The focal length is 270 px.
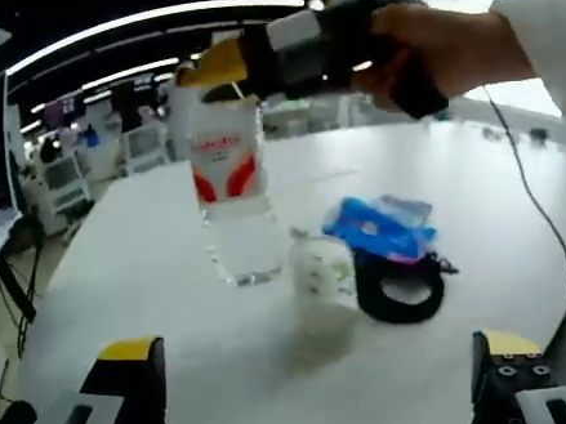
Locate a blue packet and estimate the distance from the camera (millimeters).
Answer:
(380,227), 338 millimeters

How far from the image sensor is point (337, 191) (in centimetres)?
57.5

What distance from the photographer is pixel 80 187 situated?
7.507ft

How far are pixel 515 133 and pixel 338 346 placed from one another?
165.6 centimetres

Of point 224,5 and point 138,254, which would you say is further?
point 224,5

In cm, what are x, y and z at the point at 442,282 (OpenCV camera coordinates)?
(17.7, 7.9, 26.0)

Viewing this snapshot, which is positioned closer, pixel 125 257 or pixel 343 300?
pixel 343 300

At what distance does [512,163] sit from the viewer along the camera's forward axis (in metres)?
0.67

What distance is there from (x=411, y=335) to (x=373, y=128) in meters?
1.26

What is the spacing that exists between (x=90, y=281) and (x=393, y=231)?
0.47 meters

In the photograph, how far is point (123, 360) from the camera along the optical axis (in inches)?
3.13

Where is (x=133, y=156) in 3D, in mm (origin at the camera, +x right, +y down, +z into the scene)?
(-1480, -549, 2371)

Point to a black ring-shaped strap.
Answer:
(393, 291)

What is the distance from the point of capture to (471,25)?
0.406ft

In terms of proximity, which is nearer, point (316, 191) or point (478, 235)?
point (478, 235)

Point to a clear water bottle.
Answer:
[226,181]

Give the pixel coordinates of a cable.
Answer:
(525, 183)

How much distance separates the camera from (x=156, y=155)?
2550 millimetres

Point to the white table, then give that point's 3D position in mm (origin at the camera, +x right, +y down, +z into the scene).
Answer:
(129, 279), at (-238, 99, 365)

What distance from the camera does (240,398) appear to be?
18.9 centimetres

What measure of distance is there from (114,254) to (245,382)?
372 mm

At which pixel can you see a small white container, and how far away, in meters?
[322,279], 0.235 meters

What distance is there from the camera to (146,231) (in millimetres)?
512
